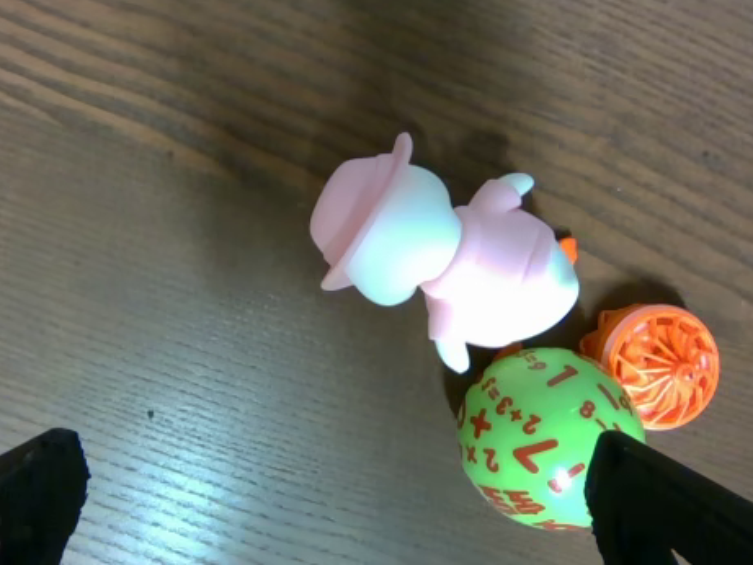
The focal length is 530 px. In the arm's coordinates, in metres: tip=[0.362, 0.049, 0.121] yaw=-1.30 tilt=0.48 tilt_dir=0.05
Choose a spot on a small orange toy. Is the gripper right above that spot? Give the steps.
Small orange toy: at (652, 343)
Spot straight below the gripper: (288, 354)
Gap right in the picture ≈ 0.148 m
Gap up in the picture ≈ 0.007 m
Picture right, in the arm's axes = (cos(yaw), sin(yaw)) = (cos(-1.30), sin(-1.30)) = (0.267, -0.964)
Picture up, in the arm's axes = (-sin(yaw), cos(yaw)) = (0.964, 0.267)
Move = gap right × picture right + gap up × picture up = 0.148 × (0.267, -0.964) + 0.007 × (0.964, 0.267) = (0.046, -0.141) m
Target = tip + move = (0.362, 0.049) + (0.046, -0.141) = (0.408, -0.092) m
Length of the move = √(0.046² + (-0.141)²) = 0.148 m
Lined up (within 0.02 m)? 0.148 ≥ 0.02, so no
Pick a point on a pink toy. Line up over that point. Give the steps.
Pink toy: at (401, 244)
Spot straight below the gripper: (288, 354)
Gap right in the picture ≈ 0.036 m
Gap up in the picture ≈ 0.045 m
Picture right, in the arm's axes = (cos(yaw), sin(yaw)) = (cos(-1.30), sin(-1.30)) = (0.267, -0.964)
Picture up, in the arm's axes = (-sin(yaw), cos(yaw)) = (0.964, 0.267)
Move = gap right × picture right + gap up × picture up = 0.036 × (0.267, -0.964) + 0.045 × (0.964, 0.267) = (0.053, -0.023) m
Target = tip + move = (0.362, 0.049) + (0.053, -0.023) = (0.415, 0.026) m
Length of the move = √(0.053² + (-0.023)²) = 0.058 m
Lined up before the move (within 0.02 m)? 0.058 ≥ 0.02, so no
